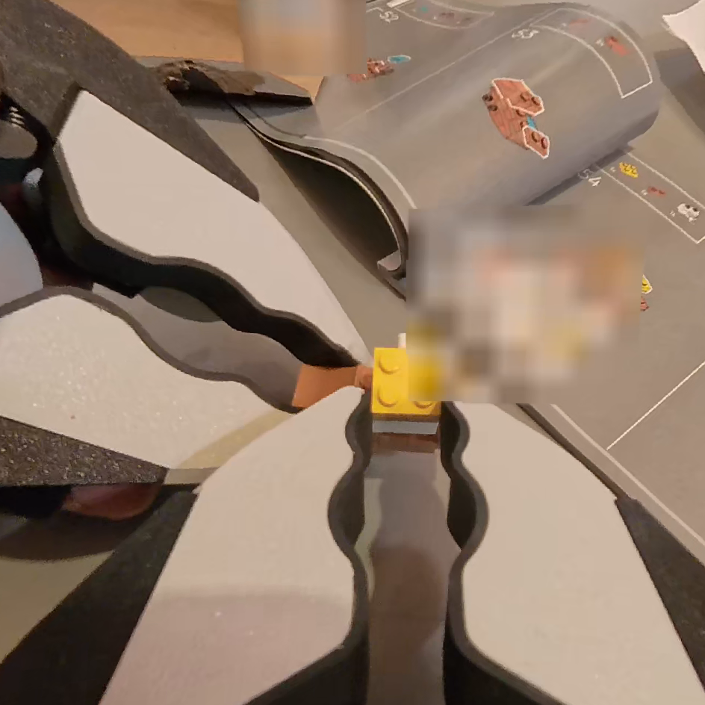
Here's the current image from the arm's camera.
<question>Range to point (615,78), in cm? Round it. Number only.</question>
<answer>23</answer>
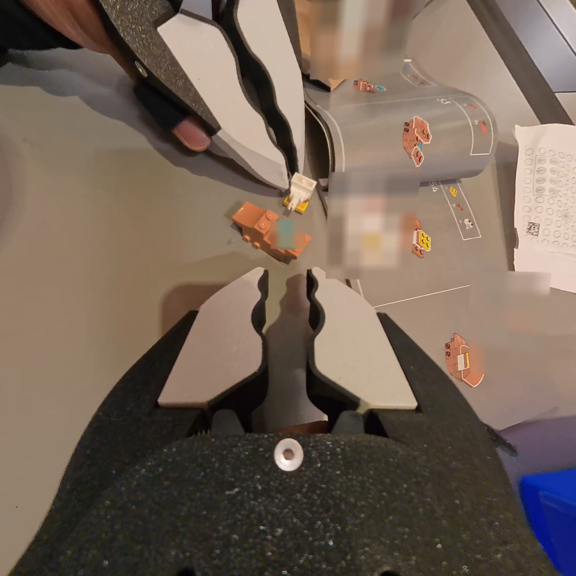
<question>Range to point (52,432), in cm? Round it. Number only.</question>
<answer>12</answer>
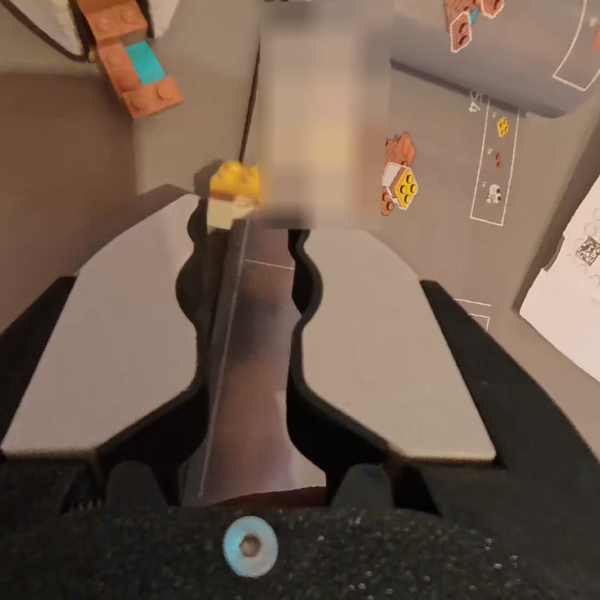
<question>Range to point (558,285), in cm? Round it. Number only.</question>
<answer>23</answer>
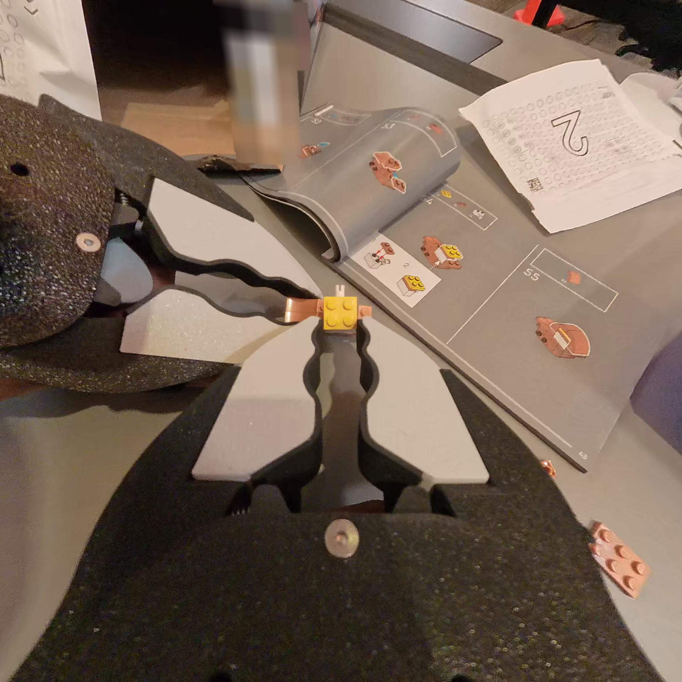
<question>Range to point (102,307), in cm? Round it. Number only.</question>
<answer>10</answer>
